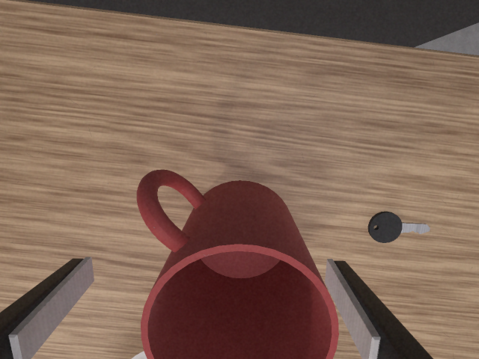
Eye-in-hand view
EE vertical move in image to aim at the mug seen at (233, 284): down
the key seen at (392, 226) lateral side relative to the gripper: right
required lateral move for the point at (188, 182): left
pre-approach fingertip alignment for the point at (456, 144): right: 6.8in / up: 1.3in
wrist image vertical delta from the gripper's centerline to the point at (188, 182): up: 0.5in
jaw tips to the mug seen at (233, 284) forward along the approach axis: 3.9in
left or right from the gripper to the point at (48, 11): left
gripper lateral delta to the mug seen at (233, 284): right: 0.3in
